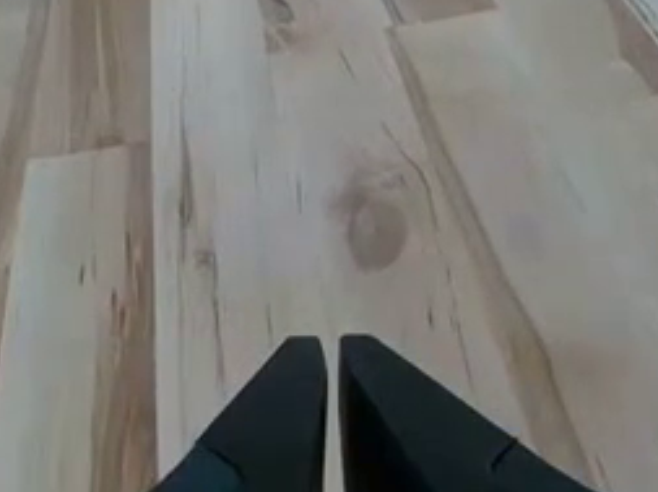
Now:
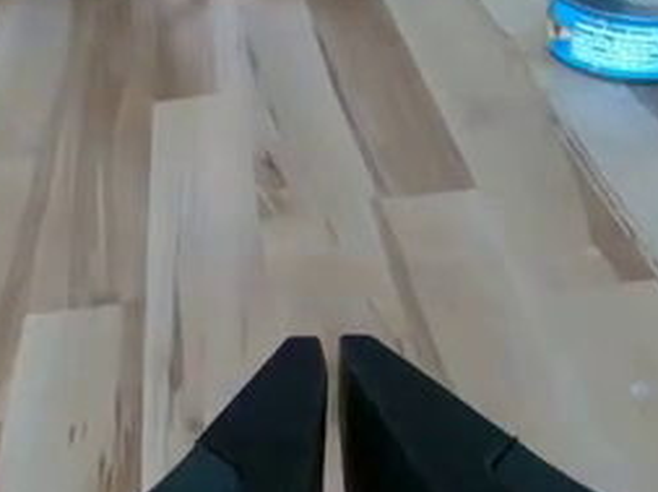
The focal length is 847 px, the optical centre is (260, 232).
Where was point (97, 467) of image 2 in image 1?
[109, 302]
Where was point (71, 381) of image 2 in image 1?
[78, 223]
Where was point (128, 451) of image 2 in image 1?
[141, 285]
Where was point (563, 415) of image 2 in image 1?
[594, 230]
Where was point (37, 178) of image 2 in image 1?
[32, 27]
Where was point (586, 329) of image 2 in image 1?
[618, 144]
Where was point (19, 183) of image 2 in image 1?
[13, 33]
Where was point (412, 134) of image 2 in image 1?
out of view
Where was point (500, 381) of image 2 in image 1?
[527, 200]
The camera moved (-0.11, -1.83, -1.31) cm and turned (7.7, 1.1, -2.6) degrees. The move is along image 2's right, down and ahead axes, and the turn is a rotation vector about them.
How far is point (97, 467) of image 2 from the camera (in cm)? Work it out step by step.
Match in image 1: (109, 302)
Lens distortion: small
Without the rotation = (109, 302) rotated by (-7.7, -1.1, 2.6) degrees = (83, 412)
Shift in y = 412 - 467 = -55 px
Pixels from centre = 412 - 232 = 180 px
Depth = (focal length * move down - pixels from centre * move ahead) / shift = (847 * (-1.83) - 180 * (-1.31)) / (-55) = (-1550.01 - (-235.8)) / (-55) = -1314.21 / (-55) = 23.9 cm
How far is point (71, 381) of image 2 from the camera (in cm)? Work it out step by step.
Match in image 1: (78, 223)
Lens distortion: small
Without the rotation = (78, 223) rotated by (-7.7, -1.1, 2.6) degrees = (58, 329)
Shift in y = 329 - 381 = -52 px
Pixels from centre = 329 - 232 = 97 px
Depth = (focal length * move down - pixels from centre * move ahead) / shift = (847 * (-1.83) - 97 * (-1.31)) / (-52) = (-1550.01 - (-127.07)) / (-52) = -1422.94 / (-52) = 27.4 cm
